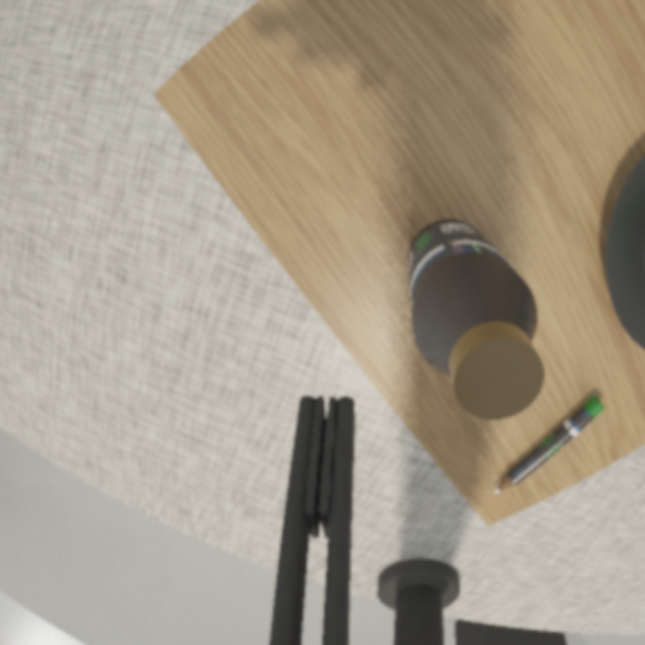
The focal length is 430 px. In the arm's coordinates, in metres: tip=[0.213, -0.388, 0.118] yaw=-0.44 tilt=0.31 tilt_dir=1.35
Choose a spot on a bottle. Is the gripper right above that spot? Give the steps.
Bottle: at (466, 304)
Where the gripper would land: (373, 245)
Error right in the picture ≈ 0.040 m
Error up in the picture ≈ 0.008 m, ignoring height (the point only appears below the landing spot because of the viewpoint)
Picture right, in the arm's axes = (cos(yaw), sin(yaw)) = (cos(-0.44), sin(-0.44)) = (0.905, -0.426)
Picture up, in the arm's axes = (-sin(yaw), cos(yaw)) = (0.426, 0.905)
Move = error right × picture right + error up × picture up = 0.040 × (0.905, -0.426) + 0.008 × (0.426, 0.905) = (0.040, -0.010) m
New position = tip + move = (0.213, -0.388) + (0.040, -0.010) = (0.253, -0.398) m
Length of the move = √(0.040² + (-0.010)²) = 0.041 m
Lined up (within 0.02 m)? 0.041 ≥ 0.02, so no
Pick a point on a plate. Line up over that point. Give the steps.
Plate: at (640, 257)
Where the gripper would land: (373, 245)
Error right in the picture ≈ 0.186 m
Error up in the picture ≈ 0.006 m, ignoring height (the point only appears below the landing spot because of the viewpoint)
Picture right, in the arm's axes = (cos(yaw), sin(yaw)) = (cos(-0.44), sin(-0.44)) = (0.905, -0.426)
Picture up, in the arm's axes = (-sin(yaw), cos(yaw)) = (0.426, 0.905)
Move = error right × picture right + error up × picture up = 0.186 × (0.905, -0.426) + 0.006 × (0.426, 0.905) = (0.171, -0.074) m
New position = tip + move = (0.213, -0.388) + (0.171, -0.074) = (0.384, -0.462) m
Length of the move = √(0.171² + (-0.074)²) = 0.186 m
Lined up to begin with (within 0.02 m)? 0.186 ≥ 0.02, so no
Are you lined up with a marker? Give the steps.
Marker: at (552, 443)
Where the gripper would land: (373, 245)
Error right in the picture ≈ 0.146 m
Error up in the picture ≈ -0.146 m
Picture right, in the arm's axes = (cos(yaw), sin(yaw)) = (cos(-0.44), sin(-0.44)) = (0.905, -0.426)
Picture up, in the arm's axes = (-sin(yaw), cos(yaw)) = (0.426, 0.905)
Move = error right × picture right + error up × picture up = 0.146 × (0.905, -0.426) + (-0.146) × (0.426, 0.905) = (0.070, -0.194) m
New position = tip + move = (0.213, -0.388) + (0.070, -0.194) = (0.283, -0.582) m
Length of the move = √(0.070² + (-0.194)²) = 0.206 m
Lined up (within 0.02 m)? 0.206 ≥ 0.02, so no
